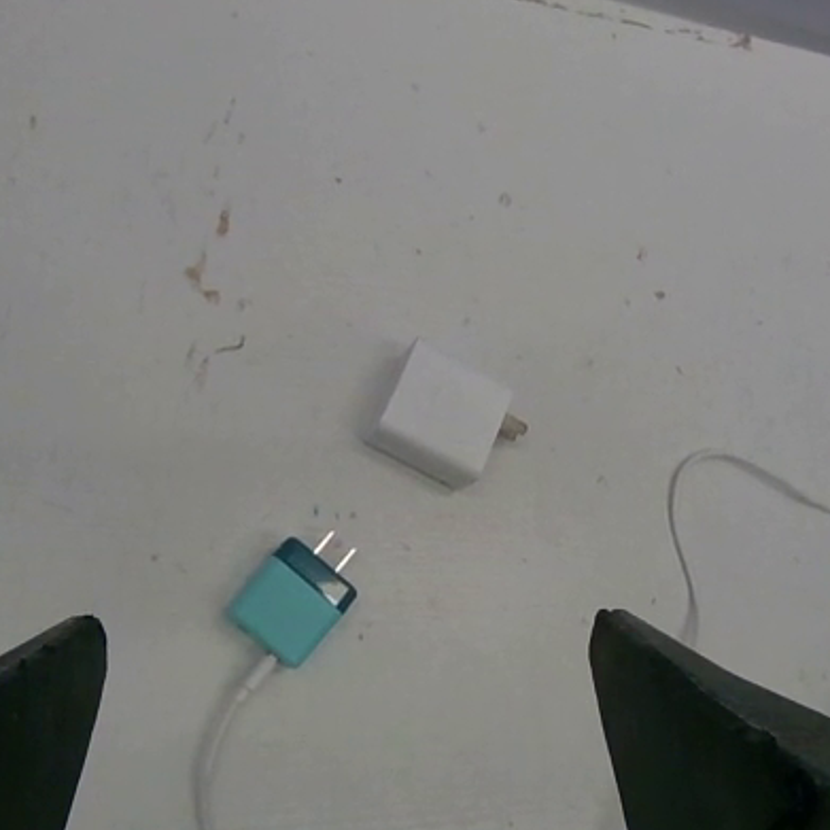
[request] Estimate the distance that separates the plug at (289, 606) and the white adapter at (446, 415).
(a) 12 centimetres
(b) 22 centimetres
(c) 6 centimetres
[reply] a
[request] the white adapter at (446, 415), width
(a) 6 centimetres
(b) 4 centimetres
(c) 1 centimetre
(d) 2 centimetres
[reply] a
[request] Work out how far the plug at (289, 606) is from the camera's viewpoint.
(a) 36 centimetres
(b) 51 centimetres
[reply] a
